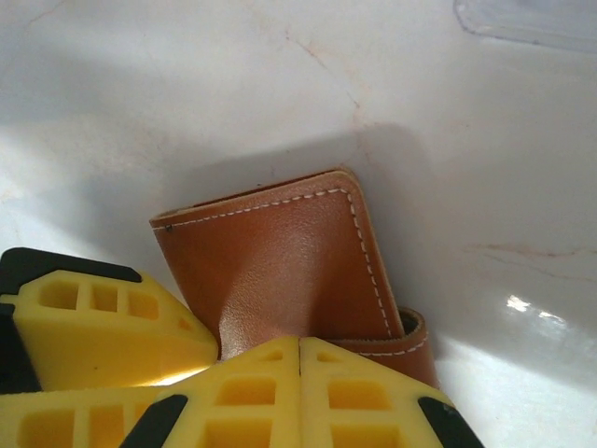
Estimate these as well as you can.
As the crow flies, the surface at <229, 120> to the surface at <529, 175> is 8 centimeters.
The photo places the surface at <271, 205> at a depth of 9 centimeters.
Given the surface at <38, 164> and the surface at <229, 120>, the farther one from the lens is the surface at <38, 164>.
